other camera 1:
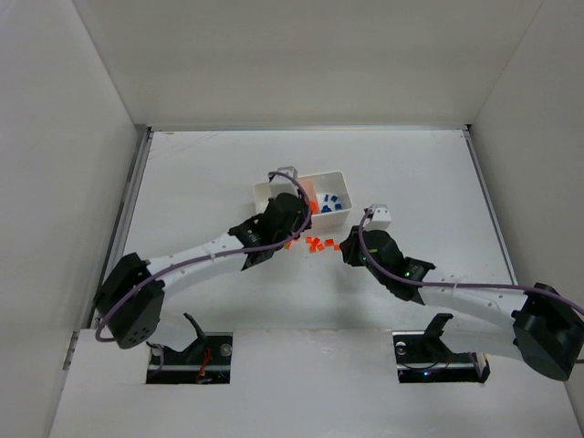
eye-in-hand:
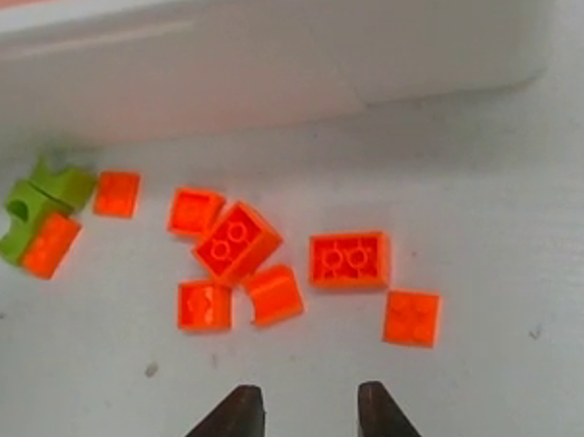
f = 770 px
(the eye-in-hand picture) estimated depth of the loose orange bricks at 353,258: 24 cm
